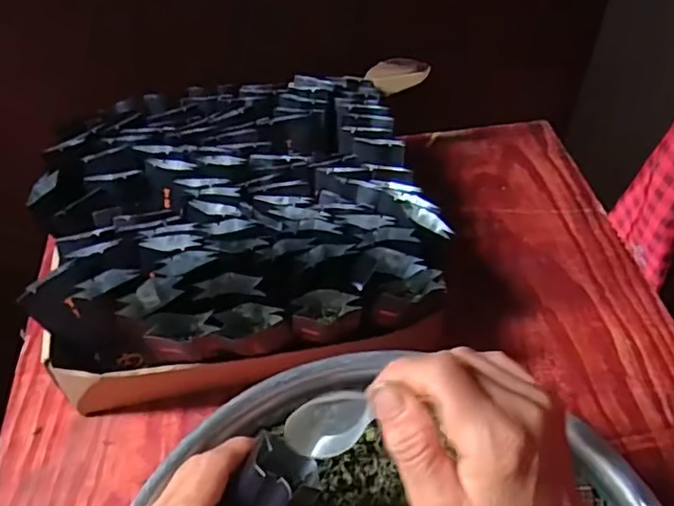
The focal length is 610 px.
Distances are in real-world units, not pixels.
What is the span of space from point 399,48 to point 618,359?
1.640ft

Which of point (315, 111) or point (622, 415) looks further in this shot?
point (315, 111)

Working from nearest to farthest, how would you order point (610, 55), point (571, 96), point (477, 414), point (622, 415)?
point (477, 414) → point (622, 415) → point (610, 55) → point (571, 96)

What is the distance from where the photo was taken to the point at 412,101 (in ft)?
2.79

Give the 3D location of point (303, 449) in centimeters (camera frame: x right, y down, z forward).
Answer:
(-1.8, 10.7, 33.3)

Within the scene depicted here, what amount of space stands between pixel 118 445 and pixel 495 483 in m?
0.37

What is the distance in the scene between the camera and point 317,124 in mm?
608

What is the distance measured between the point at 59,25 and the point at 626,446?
73.6cm

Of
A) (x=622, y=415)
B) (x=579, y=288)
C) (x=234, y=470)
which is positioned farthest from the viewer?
(x=579, y=288)

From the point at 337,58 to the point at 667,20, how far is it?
0.42 metres

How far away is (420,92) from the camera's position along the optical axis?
2.764ft

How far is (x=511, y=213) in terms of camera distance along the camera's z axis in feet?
2.17

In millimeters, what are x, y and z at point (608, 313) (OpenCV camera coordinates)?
(264, 58, 576)

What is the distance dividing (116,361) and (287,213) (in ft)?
0.60

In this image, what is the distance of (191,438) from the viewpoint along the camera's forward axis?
0.40 meters

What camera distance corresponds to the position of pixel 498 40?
0.77m

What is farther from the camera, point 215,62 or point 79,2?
point 215,62

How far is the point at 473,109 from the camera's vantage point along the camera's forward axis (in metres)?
0.82

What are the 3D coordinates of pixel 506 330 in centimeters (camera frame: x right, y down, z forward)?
(15.9, 7.3, 56.1)

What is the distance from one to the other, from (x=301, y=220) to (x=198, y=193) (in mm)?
98

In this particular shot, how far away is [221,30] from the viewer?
80.0 centimetres

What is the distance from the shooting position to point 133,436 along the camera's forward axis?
1.691 feet

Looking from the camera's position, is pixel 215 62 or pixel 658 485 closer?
pixel 658 485
